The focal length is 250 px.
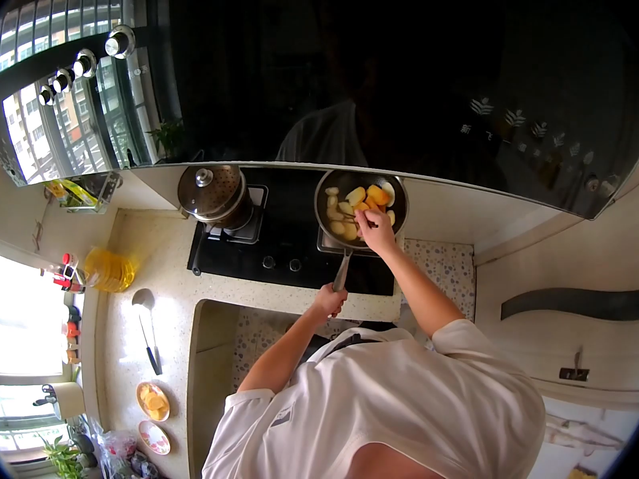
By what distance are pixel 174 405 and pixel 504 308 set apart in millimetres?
1858

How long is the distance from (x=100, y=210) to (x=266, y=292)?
63.5 centimetres

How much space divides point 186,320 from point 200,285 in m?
0.151

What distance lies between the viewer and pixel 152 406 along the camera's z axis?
24.75 inches

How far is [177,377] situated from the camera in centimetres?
72.6

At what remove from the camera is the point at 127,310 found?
794 millimetres

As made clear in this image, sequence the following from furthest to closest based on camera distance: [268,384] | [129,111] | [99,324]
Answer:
[129,111] > [99,324] > [268,384]

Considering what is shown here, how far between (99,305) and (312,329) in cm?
102.2

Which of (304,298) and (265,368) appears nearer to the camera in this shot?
(265,368)

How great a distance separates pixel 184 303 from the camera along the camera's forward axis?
0.822 m

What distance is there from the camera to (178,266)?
2.820 feet

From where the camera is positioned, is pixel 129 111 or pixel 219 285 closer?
pixel 219 285

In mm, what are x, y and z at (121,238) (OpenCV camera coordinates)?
(-953, -1, 906)

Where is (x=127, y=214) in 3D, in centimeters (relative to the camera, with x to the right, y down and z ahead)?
(-93.4, -11.5, 93.0)

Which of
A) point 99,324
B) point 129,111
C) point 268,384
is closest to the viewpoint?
point 268,384

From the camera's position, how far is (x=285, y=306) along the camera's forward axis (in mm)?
810

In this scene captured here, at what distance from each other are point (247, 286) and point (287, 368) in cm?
41.0

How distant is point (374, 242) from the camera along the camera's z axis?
58.4 centimetres

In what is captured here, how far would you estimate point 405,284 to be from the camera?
52.8 centimetres

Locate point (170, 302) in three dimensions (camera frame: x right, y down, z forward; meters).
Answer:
(-0.585, 0.254, 0.826)

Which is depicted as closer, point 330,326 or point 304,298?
point 304,298

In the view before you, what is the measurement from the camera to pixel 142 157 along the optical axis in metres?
1.127

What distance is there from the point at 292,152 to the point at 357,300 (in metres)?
0.569
